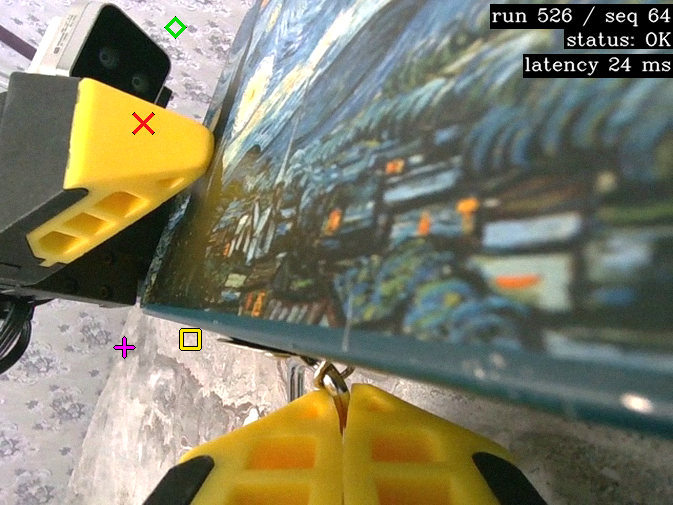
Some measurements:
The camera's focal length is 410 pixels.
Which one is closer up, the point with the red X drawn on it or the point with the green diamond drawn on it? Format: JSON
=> {"result": "point with the red X drawn on it"}
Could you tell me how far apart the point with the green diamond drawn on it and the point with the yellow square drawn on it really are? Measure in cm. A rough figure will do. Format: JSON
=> {"result_cm": 39}
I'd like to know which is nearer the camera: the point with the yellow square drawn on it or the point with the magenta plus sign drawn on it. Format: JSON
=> {"result": "point with the yellow square drawn on it"}
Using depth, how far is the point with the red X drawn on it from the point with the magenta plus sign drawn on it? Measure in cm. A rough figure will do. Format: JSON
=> {"result_cm": 53}
